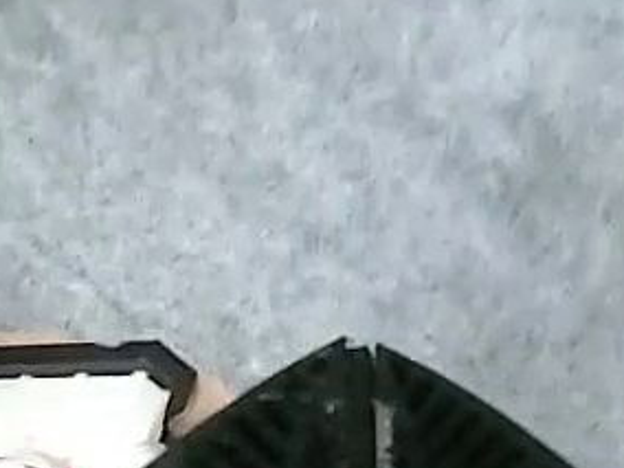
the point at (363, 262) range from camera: 0.21 metres
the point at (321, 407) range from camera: 0.12 metres
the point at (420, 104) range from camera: 0.18 metres
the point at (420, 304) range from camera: 0.21 metres
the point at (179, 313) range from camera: 0.23 metres
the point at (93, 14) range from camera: 0.19 metres
